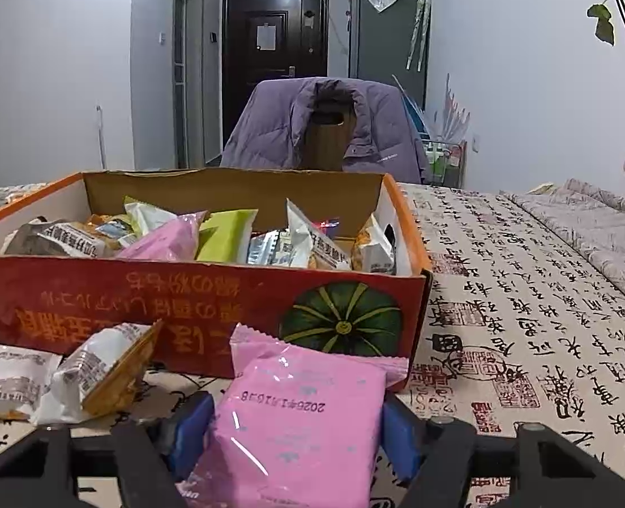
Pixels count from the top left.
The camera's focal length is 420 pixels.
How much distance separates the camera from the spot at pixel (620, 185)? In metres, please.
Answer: 0.749
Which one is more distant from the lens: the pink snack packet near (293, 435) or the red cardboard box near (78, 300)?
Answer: red cardboard box
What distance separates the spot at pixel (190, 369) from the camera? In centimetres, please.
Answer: 21.7
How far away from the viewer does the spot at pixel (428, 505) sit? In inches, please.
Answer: 2.3
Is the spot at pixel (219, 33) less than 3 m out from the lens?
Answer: no
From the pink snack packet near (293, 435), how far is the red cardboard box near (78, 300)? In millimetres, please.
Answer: 152
